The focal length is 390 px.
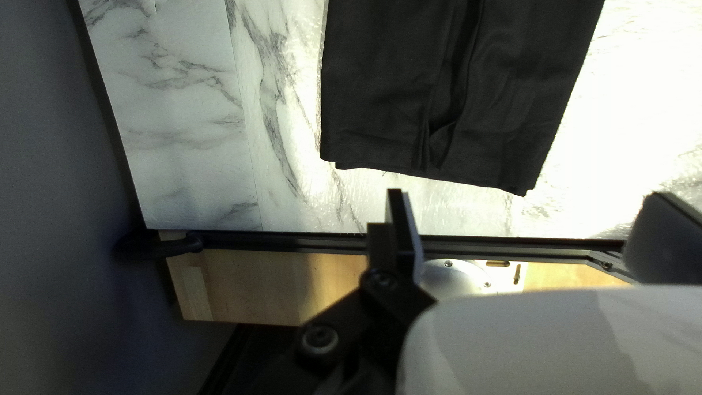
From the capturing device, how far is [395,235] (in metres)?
0.119

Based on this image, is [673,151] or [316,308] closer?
[673,151]

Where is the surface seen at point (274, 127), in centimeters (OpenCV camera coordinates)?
(-8.7, -9.0, 44.2)

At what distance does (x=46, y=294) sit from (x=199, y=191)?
18.7cm

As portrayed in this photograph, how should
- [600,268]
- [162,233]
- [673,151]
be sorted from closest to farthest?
[673,151], [600,268], [162,233]

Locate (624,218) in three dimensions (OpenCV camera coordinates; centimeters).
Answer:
(29.5, 1.1, 43.6)

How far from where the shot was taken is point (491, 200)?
1.470ft

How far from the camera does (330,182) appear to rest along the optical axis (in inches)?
18.22

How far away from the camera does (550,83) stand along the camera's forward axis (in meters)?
0.374

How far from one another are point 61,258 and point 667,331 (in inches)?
20.48

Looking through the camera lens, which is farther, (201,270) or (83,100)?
(201,270)

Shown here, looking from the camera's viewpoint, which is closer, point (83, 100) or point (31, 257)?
point (31, 257)

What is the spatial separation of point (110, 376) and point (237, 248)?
0.230 meters

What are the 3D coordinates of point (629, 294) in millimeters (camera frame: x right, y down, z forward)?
(56, 18, 82)

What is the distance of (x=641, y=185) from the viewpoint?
418 mm

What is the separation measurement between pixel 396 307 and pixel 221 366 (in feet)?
2.609

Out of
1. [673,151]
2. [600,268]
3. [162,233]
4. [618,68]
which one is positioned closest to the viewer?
[618,68]

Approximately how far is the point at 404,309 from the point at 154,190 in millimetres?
479

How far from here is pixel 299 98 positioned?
0.425 metres

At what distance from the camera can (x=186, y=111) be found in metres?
0.447

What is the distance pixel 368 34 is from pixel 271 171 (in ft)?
0.609

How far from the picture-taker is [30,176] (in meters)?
0.396

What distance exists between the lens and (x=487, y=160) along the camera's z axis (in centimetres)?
41.7
